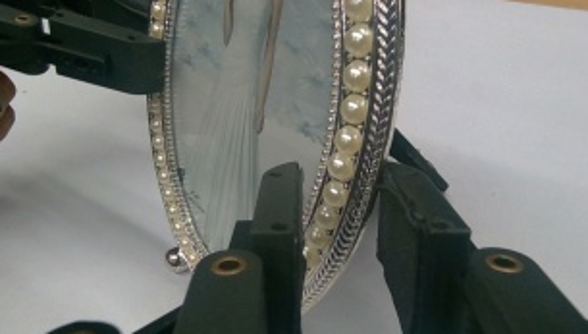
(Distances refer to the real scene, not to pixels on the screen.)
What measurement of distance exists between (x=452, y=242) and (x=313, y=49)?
0.191 feet

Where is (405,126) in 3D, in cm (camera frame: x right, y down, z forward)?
(6.9, -2.5, 25.5)

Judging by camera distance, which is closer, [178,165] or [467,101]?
[178,165]

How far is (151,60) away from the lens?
158 millimetres

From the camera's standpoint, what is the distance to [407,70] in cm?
29.8

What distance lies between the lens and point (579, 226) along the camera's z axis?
19.1 centimetres

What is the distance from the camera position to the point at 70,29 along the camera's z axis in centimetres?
15.1

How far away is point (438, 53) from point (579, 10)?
5.31 inches

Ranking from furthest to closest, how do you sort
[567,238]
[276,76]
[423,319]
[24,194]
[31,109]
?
[31,109], [24,194], [567,238], [276,76], [423,319]

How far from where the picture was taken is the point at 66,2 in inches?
7.25

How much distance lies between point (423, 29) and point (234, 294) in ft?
1.07

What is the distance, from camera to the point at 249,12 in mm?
127

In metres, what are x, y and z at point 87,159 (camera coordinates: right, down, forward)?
(-0.131, -0.005, 0.268)

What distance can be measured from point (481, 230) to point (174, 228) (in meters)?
0.14

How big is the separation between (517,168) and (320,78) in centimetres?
16.4

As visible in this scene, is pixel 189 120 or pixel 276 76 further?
pixel 189 120

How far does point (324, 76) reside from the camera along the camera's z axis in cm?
10.2

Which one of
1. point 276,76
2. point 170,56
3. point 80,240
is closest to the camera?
point 276,76

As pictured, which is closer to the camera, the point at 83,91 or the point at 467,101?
the point at 467,101

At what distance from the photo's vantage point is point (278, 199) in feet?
0.27

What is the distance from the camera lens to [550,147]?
0.23 meters

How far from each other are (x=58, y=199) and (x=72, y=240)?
0.04 metres

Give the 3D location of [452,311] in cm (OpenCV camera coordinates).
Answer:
(2.8, 2.6, 7.4)
